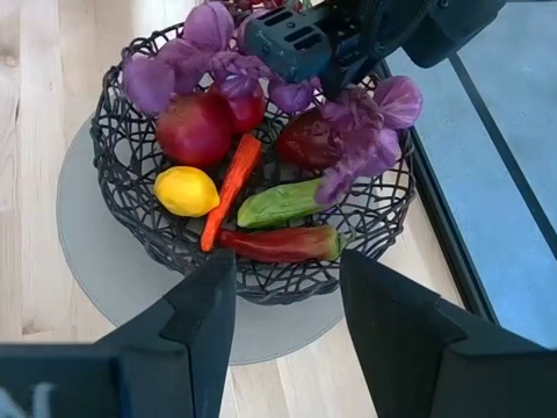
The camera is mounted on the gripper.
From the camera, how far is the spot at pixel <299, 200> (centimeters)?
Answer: ~41.1 cm.
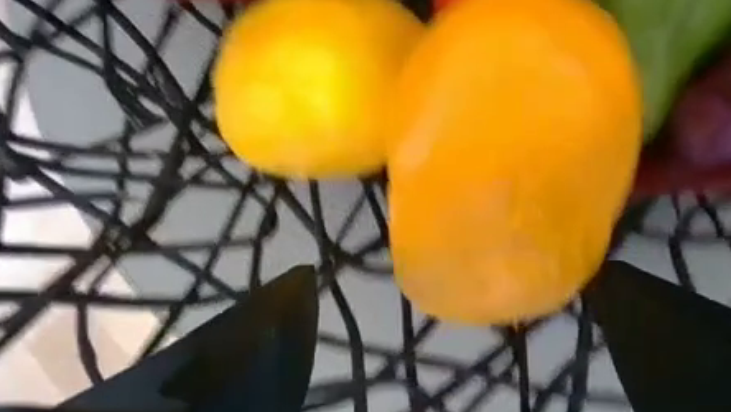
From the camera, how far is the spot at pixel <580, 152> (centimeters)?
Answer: ~8.4 cm.
